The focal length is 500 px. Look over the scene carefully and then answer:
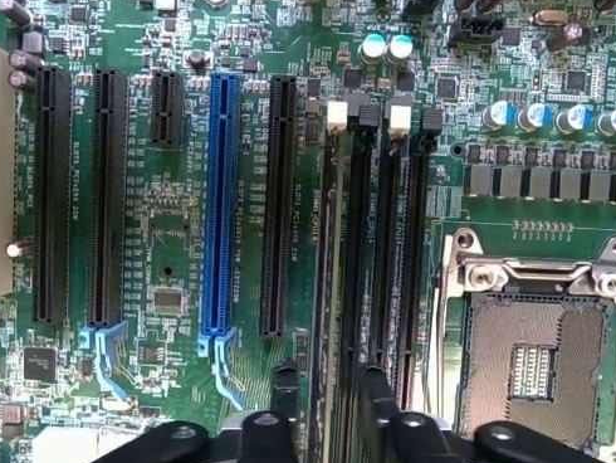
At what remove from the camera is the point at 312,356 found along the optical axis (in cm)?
18.0

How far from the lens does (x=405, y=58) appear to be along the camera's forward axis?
17.1 cm

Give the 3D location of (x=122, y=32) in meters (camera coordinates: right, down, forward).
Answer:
(-0.066, -0.071, 0.175)

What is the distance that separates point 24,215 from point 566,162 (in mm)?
197

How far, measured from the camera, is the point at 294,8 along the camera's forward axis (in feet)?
0.579

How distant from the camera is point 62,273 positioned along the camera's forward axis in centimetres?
17.6

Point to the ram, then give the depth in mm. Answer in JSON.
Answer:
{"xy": [324, 286], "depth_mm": 178}

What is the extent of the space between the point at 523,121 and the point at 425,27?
4.8 centimetres

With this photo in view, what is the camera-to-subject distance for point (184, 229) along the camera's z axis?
179mm

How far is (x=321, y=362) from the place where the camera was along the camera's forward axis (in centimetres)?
18.0

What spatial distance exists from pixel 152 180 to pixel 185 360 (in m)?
0.067

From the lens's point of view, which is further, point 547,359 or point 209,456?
point 547,359

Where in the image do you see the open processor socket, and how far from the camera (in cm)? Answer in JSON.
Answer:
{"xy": [536, 336], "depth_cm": 18.1}

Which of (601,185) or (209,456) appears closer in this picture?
(209,456)

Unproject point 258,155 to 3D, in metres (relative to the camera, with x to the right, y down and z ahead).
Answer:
(-0.018, -0.027, 0.178)

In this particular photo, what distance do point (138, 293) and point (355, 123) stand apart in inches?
3.90

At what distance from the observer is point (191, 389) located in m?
0.181

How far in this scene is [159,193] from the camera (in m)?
0.178
